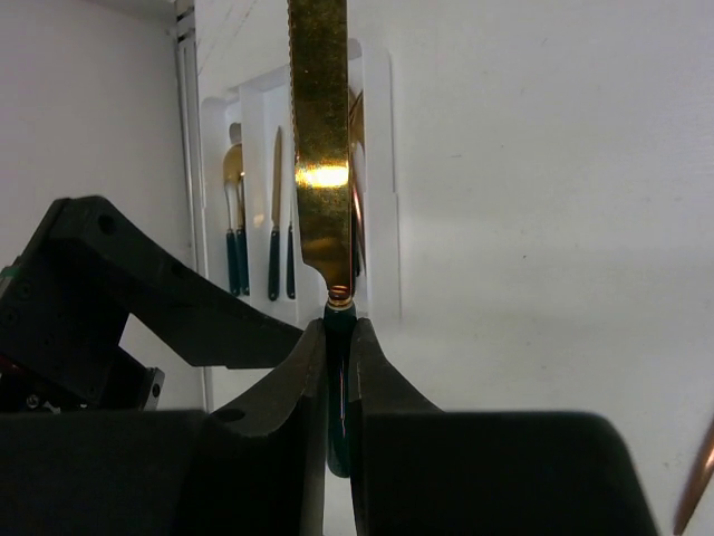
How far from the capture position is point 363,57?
365mm

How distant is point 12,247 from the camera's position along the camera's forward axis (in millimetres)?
579

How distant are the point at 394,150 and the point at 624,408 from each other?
0.882 feet

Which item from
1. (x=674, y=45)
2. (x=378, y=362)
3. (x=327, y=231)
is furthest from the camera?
(x=674, y=45)

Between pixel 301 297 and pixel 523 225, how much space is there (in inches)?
9.61

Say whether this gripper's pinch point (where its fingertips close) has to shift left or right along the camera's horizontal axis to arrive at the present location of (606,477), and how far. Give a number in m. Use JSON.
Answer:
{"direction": "right", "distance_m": 0.022}

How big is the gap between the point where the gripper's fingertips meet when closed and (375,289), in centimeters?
25.2

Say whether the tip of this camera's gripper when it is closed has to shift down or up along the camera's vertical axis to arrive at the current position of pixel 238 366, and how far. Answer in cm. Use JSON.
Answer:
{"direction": "down", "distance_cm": 2.7}

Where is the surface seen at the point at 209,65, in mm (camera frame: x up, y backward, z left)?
(269, -571, 196)

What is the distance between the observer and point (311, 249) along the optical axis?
128 mm

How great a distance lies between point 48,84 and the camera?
1.980ft

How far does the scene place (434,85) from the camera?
14.28 inches

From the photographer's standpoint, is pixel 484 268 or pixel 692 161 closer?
pixel 692 161

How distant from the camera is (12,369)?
13.4 cm

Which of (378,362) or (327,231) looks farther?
(327,231)

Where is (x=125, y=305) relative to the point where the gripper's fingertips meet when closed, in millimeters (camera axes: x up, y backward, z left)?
(6, -25, 88)

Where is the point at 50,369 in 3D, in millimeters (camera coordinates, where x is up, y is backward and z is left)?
(-31, -140, 99)

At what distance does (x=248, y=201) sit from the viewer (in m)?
0.511

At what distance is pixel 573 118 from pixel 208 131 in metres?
0.415

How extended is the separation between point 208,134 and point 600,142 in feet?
1.427

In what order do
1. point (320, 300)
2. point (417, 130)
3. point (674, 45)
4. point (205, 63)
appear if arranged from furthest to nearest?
point (205, 63)
point (320, 300)
point (417, 130)
point (674, 45)

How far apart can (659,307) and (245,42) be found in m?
0.498

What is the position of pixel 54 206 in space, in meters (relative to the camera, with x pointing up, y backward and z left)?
(0.023, -0.151, 0.105)

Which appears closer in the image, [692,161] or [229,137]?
[692,161]

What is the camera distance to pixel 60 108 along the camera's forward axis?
616 millimetres

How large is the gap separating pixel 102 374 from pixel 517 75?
319 millimetres

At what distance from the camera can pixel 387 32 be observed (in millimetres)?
386
